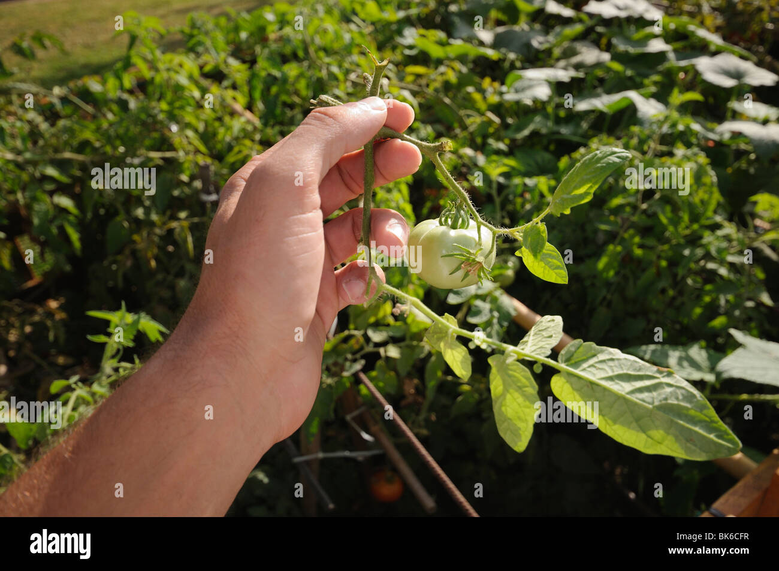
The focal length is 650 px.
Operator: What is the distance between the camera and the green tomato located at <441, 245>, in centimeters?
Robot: Roughly 30 cm.
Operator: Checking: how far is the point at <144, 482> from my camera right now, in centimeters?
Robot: Roughly 32 cm.
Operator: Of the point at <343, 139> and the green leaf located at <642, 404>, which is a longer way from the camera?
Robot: The point at <343, 139>.
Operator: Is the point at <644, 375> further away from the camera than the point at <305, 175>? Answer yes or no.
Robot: No.
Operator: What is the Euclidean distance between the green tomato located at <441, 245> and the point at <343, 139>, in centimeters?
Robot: Roughly 8 cm.
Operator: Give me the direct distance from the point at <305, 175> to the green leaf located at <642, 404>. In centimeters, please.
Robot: Roughly 19 cm.
